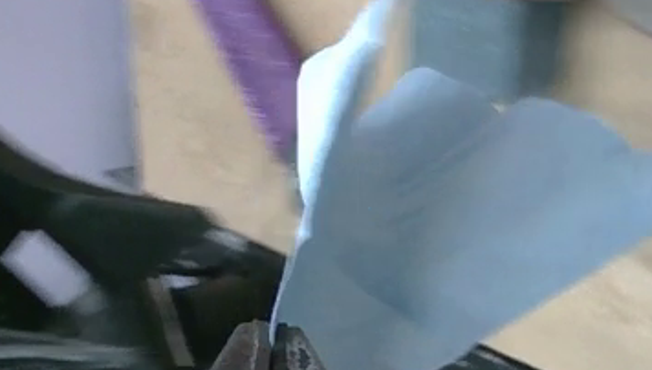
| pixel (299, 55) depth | 50 cm |
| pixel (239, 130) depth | 58 cm |
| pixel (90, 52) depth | 76 cm |
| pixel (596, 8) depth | 33 cm |
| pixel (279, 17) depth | 51 cm |
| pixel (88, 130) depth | 77 cm |
